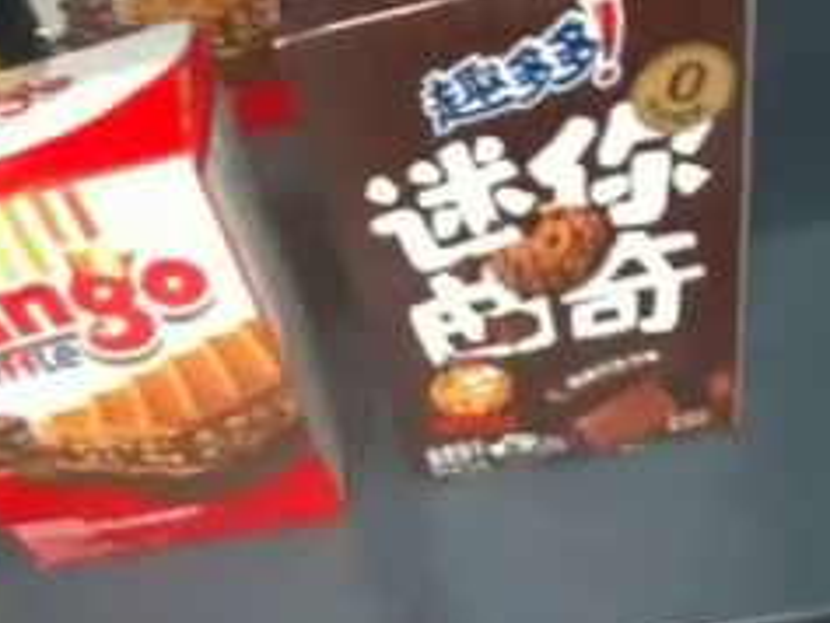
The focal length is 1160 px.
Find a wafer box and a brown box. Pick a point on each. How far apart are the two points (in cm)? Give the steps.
Wafer box: pixel (22, 204), depth ≈ 23.1 cm
Brown box: pixel (520, 12), depth ≈ 21.5 cm
Gap in the image plane ≈ 10.3 cm
Depth gap = 23.1 - 21.5 = 1.6 cm
Straight-line distance = √(gap in the image plane² + depth gap²) = √(10.3² + 1.6²) = 10.4 cm
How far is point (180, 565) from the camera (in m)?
0.33
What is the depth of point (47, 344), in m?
0.26
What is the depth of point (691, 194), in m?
0.25
